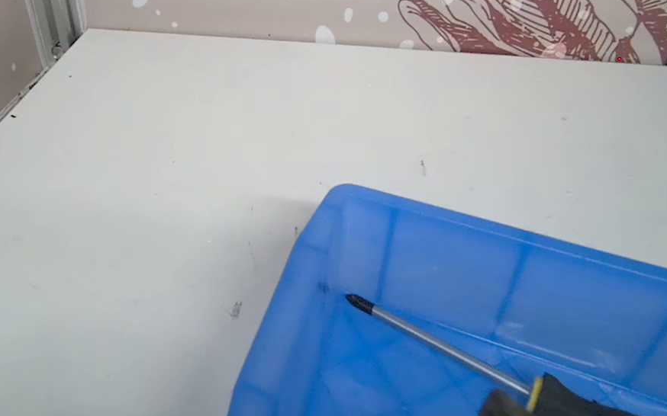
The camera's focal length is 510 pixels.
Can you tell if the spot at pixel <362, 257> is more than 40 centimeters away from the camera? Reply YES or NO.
NO.
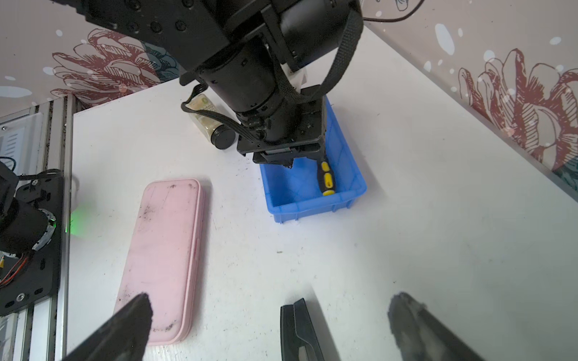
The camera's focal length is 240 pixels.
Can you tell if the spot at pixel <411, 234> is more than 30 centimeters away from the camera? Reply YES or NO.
YES.
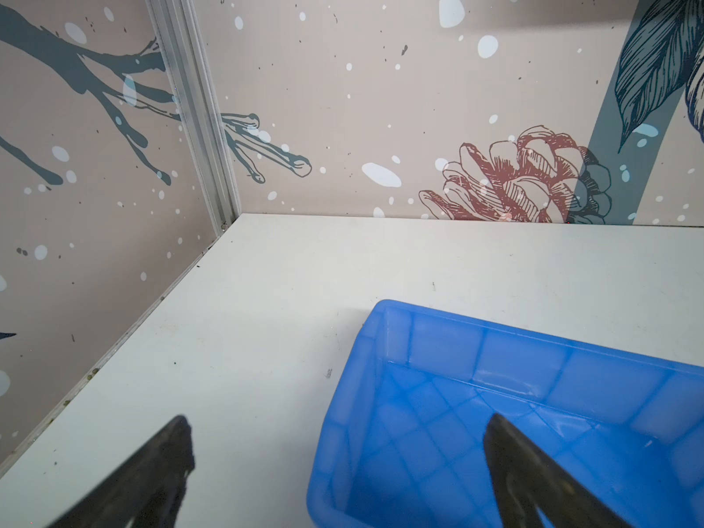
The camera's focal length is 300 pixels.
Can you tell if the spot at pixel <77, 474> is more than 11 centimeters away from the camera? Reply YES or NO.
YES.
